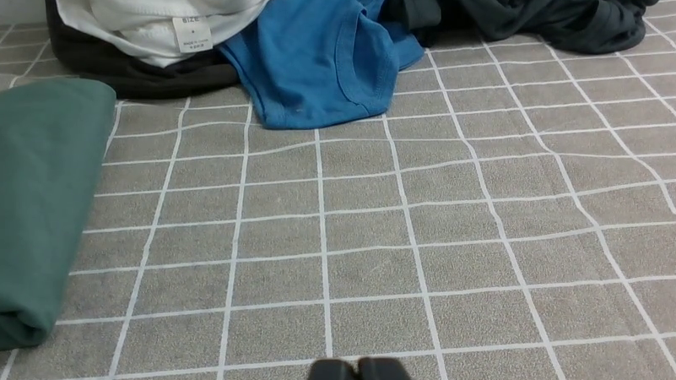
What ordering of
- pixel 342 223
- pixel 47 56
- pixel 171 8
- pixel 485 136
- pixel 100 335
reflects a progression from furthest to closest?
pixel 47 56
pixel 171 8
pixel 485 136
pixel 342 223
pixel 100 335

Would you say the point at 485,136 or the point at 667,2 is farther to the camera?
the point at 667,2

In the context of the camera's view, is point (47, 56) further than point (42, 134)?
Yes

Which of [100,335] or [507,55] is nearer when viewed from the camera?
[100,335]

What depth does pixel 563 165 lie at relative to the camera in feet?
1.511

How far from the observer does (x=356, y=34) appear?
0.574 metres

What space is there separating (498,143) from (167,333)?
244mm

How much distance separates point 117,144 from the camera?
0.522 meters

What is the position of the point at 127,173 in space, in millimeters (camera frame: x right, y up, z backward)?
(-135, 10, -489)

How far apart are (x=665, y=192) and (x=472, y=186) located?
0.105m

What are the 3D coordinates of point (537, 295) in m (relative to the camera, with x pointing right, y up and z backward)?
(0.095, -0.050, -0.364)

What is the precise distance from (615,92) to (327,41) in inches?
8.26

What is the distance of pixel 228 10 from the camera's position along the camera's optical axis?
0.579 metres

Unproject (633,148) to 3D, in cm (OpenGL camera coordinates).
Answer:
(18.1, 2.5, -47.3)

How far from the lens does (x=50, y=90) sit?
19.07 inches

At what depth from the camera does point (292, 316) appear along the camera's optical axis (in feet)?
1.194

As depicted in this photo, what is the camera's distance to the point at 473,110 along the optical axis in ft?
1.742

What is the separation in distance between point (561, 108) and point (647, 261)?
17.1 cm

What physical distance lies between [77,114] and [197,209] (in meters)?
0.100

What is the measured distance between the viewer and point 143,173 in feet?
1.601

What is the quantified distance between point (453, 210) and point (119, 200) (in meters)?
0.199

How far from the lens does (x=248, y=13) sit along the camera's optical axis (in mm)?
583

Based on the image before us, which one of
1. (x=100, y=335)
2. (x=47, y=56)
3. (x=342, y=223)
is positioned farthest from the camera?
(x=47, y=56)
